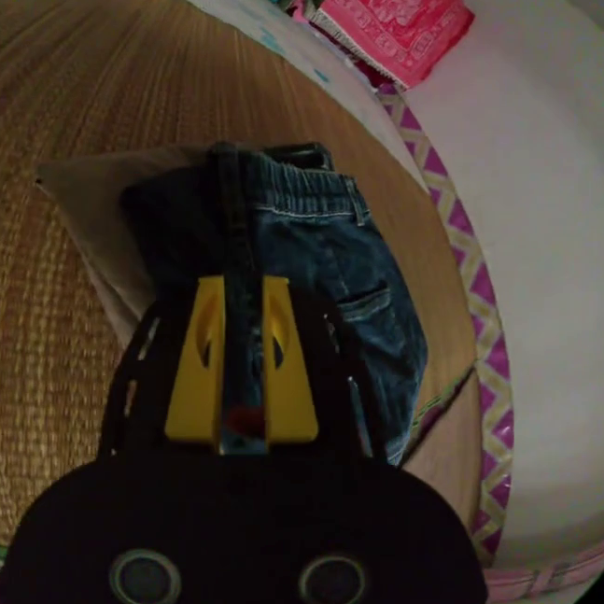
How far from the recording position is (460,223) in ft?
4.744

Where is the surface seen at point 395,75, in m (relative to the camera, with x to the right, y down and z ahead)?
(0.754, -1.556, 1.433)

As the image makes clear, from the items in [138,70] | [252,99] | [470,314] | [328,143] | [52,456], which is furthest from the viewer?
[470,314]

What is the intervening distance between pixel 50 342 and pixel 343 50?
2.153 m

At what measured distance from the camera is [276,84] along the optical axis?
0.531m

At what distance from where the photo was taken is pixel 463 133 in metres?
1.369

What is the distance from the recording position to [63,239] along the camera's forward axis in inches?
6.36

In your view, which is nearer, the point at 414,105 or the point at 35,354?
the point at 35,354

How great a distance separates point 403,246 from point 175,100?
0.690 m

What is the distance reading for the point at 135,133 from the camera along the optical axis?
23.1 centimetres

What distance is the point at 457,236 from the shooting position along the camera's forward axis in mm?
1459

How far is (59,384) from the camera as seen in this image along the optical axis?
142 millimetres

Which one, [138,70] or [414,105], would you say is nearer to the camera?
[138,70]

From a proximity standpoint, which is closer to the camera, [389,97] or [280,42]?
[280,42]

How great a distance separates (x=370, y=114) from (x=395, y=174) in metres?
0.436

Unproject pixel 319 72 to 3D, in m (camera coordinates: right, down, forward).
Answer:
(0.119, -0.921, 0.846)

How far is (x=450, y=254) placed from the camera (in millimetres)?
1360

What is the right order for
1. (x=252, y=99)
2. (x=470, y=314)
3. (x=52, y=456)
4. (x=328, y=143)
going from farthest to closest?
(x=470, y=314), (x=328, y=143), (x=252, y=99), (x=52, y=456)

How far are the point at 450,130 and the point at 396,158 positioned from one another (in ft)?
2.453

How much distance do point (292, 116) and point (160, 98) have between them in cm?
34.4

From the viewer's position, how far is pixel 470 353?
47.13 inches

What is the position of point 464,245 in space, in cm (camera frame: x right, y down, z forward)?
(98.0, -31.0, 143.9)

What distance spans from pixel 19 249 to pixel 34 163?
3.67 inches
